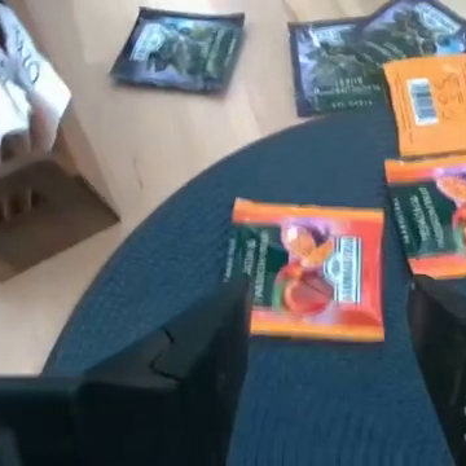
- Tell me the sideways distance I'd have to cover to line up with the orange sachet @ 304,247.
- left: 4mm
- What is the forward (approach-axis) distance from the jaw tips to the orange sachet @ 304,247?
Options: 95mm | 59mm | 153mm | 37mm
- 95mm
